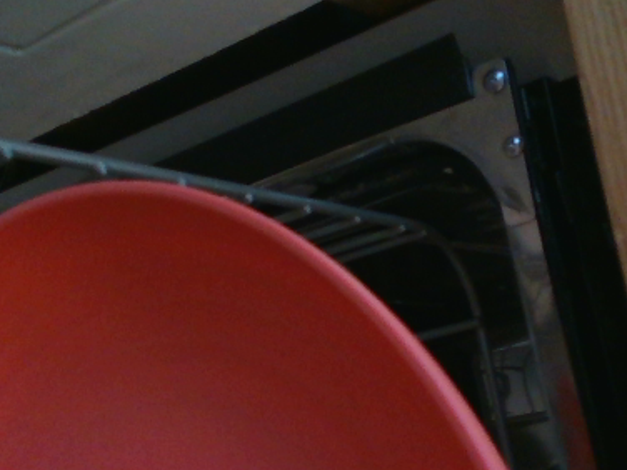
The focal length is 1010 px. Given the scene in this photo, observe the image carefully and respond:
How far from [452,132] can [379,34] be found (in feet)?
0.179

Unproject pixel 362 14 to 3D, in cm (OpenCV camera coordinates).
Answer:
(2.1, -9.4, 43.8)

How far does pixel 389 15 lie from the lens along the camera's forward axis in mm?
441

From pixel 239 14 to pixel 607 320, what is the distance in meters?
0.191

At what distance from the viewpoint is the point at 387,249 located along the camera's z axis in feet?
1.595

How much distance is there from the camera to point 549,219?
1.312 ft

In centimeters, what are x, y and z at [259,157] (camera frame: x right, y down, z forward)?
(-2.6, -3.7, 48.4)

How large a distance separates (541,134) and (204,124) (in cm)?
17.5

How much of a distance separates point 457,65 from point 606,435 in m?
0.158

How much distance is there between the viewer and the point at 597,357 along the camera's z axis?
0.384 metres

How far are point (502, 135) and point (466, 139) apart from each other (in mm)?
17

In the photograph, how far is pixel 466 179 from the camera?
1.433 ft

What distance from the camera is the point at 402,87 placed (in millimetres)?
433

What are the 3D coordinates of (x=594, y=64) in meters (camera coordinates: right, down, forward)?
(0.089, -0.054, 0.327)

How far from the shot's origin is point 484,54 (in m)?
0.420

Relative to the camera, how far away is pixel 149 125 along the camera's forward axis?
52.1cm

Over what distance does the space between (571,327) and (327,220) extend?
12.2 centimetres

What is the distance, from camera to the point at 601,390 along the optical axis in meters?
0.381
